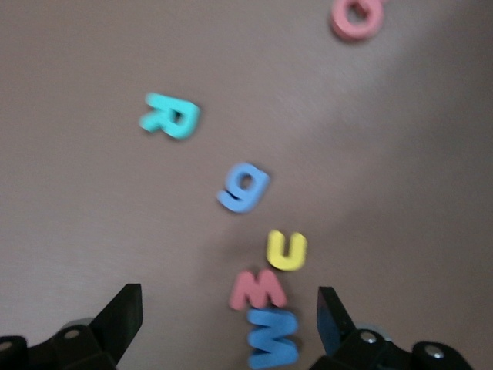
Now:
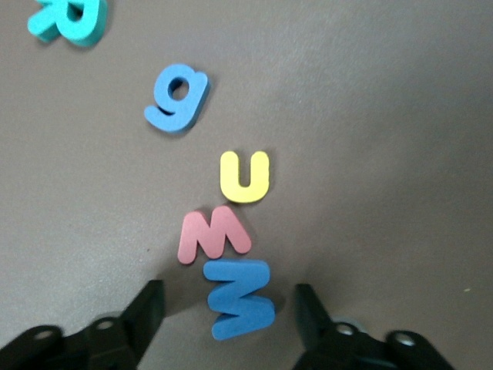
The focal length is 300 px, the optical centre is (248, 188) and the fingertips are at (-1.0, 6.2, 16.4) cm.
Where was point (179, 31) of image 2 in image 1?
[249, 138]
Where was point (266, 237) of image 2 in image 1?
[297, 296]
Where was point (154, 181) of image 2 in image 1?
[219, 246]
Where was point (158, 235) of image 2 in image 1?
[215, 285]
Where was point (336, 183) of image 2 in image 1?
[354, 262]
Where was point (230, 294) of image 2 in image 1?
[265, 335]
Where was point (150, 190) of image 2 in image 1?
[215, 252]
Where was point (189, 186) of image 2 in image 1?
[244, 251]
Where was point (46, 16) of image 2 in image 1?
[154, 117]
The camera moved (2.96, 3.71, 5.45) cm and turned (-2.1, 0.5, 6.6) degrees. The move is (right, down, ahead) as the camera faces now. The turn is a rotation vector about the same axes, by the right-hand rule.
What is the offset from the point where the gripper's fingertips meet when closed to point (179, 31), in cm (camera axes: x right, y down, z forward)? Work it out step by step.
In image 1: (249, 138)
Lens distortion: small
Corrected for the turn = (249, 138) rotated by (2.1, -0.5, -6.6) degrees = (240, 127)
Disparity in y = 127 - 31 = 96 px
Pixels from centre = 127 - 188 = -61 px
Depth = (focal length * move down - pixels from centre * move ahead) / disparity = (300 * 3.71 - (-61) * 5.45) / 96 = (1113 - (-332.45)) / 96 = 1445.45 / 96 = 15.1 cm
Right of the camera = (x - centre x) * depth / focal length = (179 - 248) * 15.1 / 300 = -3.5 cm
Down from the camera = (y - centre y) * depth / focal length = (31 - 188) * 15.1 / 300 = -7.9 cm
Offset = (right, down, depth) - fingertips = (-3.5, -7.9, 15.1) - (-1.0, 6.2, 16.4) = (-2.5, -14.1, -1.3) cm
If I closed now, would that point be between the fingertips? no
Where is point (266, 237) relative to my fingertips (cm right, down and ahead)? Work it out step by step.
In image 1: (297, 296)
Lens distortion: small
Corrected for the turn = (297, 296) rotated by (2.1, -0.5, -6.6) degrees = (305, 278)
Disparity in y = 278 - 237 = 41 px
Pixels from centre = 278 - 188 = 90 px
Depth = (focal length * move down - pixels from centre * move ahead) / disparity = (300 * 3.71 - 90 * 5.45) / 41 = (1113 - 490.5) / 41 = 622.5 / 41 = 15.2 cm
Right of the camera = (x - centre x) * depth / focal length = (266 - 248) * 15.2 / 300 = 0.9 cm
Down from the camera = (y - centre y) * depth / focal length = (237 - 188) * 15.2 / 300 = 2.5 cm
Offset = (right, down, depth) - fingertips = (0.9, 2.5, 15.2) - (-1.0, 6.2, 16.4) = (1.9, -3.7, -1.2) cm
If I closed now, would that point be between the fingertips? no
